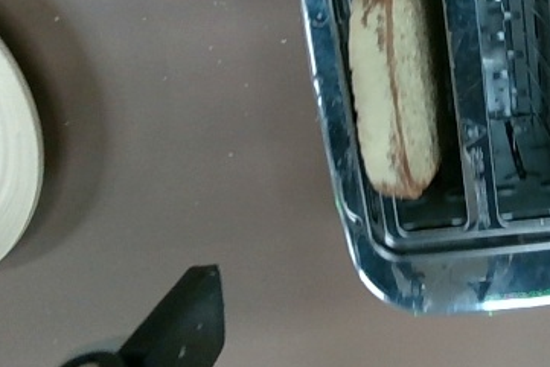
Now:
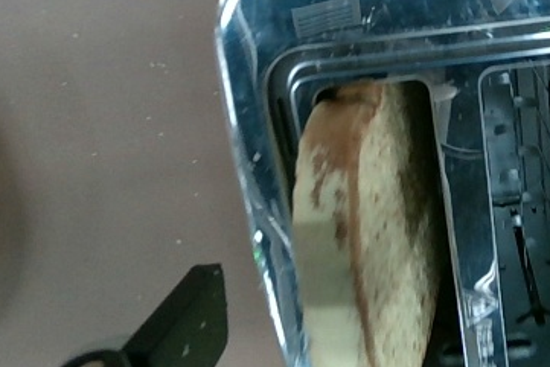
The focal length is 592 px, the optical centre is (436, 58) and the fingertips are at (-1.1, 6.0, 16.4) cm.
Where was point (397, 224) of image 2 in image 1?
[416, 67]
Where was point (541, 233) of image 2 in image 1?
[527, 132]
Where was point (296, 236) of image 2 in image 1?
[350, 51]
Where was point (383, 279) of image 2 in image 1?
[407, 90]
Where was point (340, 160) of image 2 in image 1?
out of view
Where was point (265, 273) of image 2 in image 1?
[321, 109]
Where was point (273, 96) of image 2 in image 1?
out of view
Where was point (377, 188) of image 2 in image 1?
[403, 29]
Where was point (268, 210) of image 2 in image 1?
[327, 54]
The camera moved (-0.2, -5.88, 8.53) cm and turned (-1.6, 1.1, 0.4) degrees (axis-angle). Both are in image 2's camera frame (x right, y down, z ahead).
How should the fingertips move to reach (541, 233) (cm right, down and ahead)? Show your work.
In image 1: (527, 132)
Lens distortion: small
Without the rotation = (527, 132) rotated by (1.6, -1.1, -0.4) degrees = (516, 114)
Parallax in y = 114 - 233 = -119 px
Pixels from centre = 114 - 58 = 56 px
Depth = (focal length * move down - pixels from centre * move ahead) / parallax = (592 * (-5.88) - 56 * 8.53) / (-119) = (-3480.96 - 477.68) / (-119) = -3958.64 / (-119) = 33.3 cm
Right of the camera = (x - centre x) * depth / focal length = (541 - 436) * 33.3 / 592 = 5.9 cm
Down from the camera = (y - centre y) * depth / focal length = (233 - 58) * 33.3 / 592 = 9.8 cm
Offset = (right, down, depth) - fingertips = (5.9, 9.8, 33.3) - (-1.1, 6.0, 16.4) = (7.0, 3.8, 16.9) cm
Would closing now pinch that exact spot? no
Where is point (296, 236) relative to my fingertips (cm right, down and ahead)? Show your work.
In image 1: (350, 51)
Lens distortion: small
Without the rotation = (350, 51) rotated by (1.6, -1.1, -0.4) degrees = (338, 35)
Parallax in y = 35 - 236 = -201 px
Pixels from centre = 35 - 58 = -23 px
Depth = (focal length * move down - pixels from centre * move ahead) / parallax = (592 * (-5.88) - (-23) * 8.53) / (-201) = (-3480.96 - (-196.19)) / (-201) = -3284.77 / (-201) = 16.3 cm
Right of the camera = (x - centre x) * depth / focal length = (296 - 436) * 16.3 / 592 = -3.9 cm
Down from the camera = (y - centre y) * depth / focal length = (236 - 58) * 16.3 / 592 = 4.9 cm
Offset = (right, down, depth) - fingertips = (-3.9, 4.9, 16.3) - (-1.1, 6.0, 16.4) = (-2.8, -1.1, -0.1) cm
Would closing now pinch that exact spot? maybe
